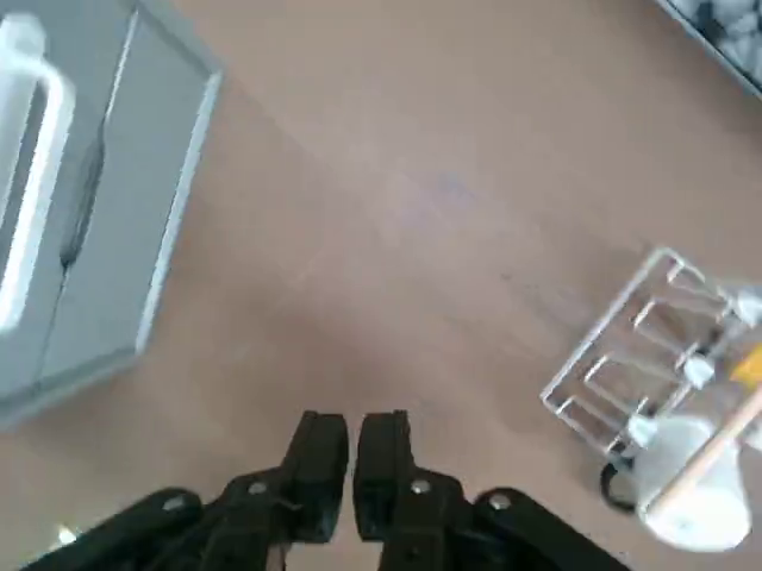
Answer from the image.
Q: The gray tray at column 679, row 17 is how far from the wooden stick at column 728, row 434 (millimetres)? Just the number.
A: 440
